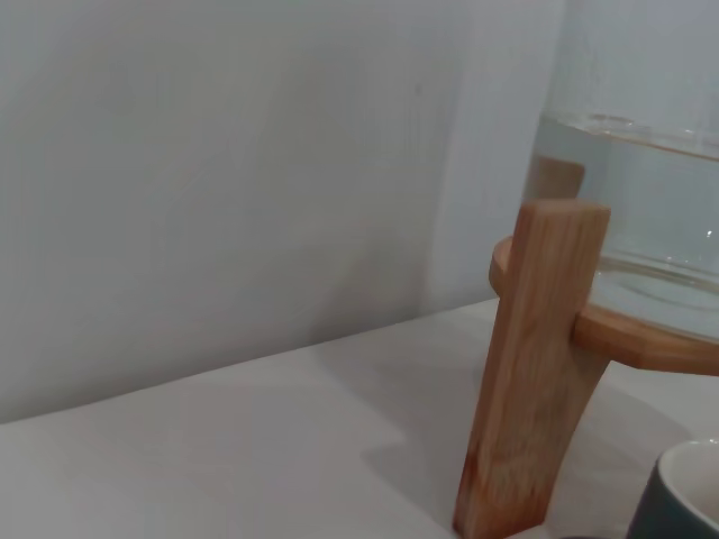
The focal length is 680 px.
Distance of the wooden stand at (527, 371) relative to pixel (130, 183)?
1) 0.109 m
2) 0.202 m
2) 0.202 m
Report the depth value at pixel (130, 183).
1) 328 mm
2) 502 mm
1) 328 mm
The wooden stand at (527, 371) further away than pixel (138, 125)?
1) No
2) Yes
1) No
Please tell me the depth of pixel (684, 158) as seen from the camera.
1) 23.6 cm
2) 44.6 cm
1) 23.6 cm
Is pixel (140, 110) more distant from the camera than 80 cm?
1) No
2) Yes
1) No
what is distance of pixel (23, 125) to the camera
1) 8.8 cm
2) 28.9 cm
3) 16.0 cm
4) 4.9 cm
2) 28.9 cm
